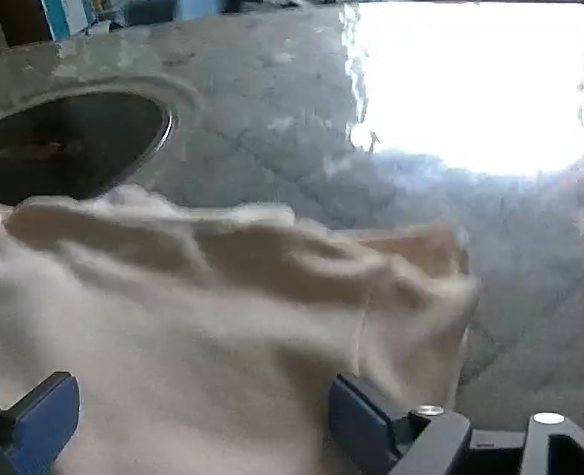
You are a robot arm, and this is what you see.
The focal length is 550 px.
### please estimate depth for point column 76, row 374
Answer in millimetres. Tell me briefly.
The camera is separated from point column 76, row 374 by 180 mm.

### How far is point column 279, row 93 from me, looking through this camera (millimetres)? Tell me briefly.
Relative to the camera, point column 279, row 93 sits at a depth of 422 mm.

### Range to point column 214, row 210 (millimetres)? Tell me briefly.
Point column 214, row 210 is at a depth of 298 mm.

